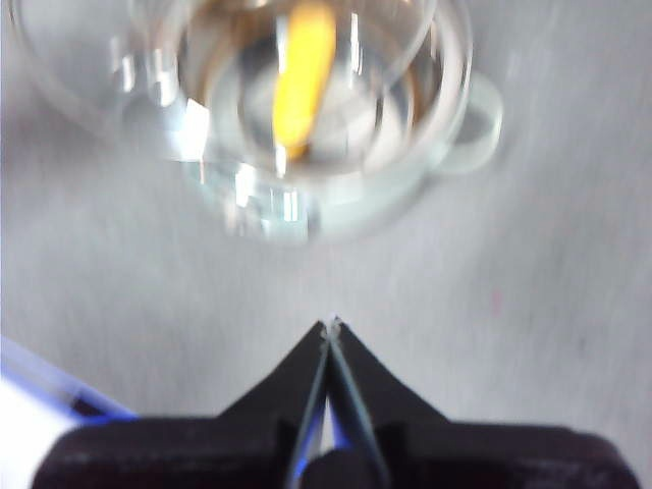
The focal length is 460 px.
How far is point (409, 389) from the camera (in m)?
0.092
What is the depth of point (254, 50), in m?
0.431
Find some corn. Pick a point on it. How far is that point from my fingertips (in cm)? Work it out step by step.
Where the fingertips would meet: at (337, 353), depth ≈ 12.3 cm
Corn: at (303, 76), depth ≈ 39.3 cm
Forward = object depth − fingertip depth = 39.3 − 12.3 = 27.0 cm
Right of the fingertips ≈ -2.7 cm
Down from the fingertips ≈ -17.2 cm
Total distance = √(forward² + right² + down²) = √(27.0² + (-2.7)² + (-17.2)²) = 32.1 cm
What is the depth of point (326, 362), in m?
0.107
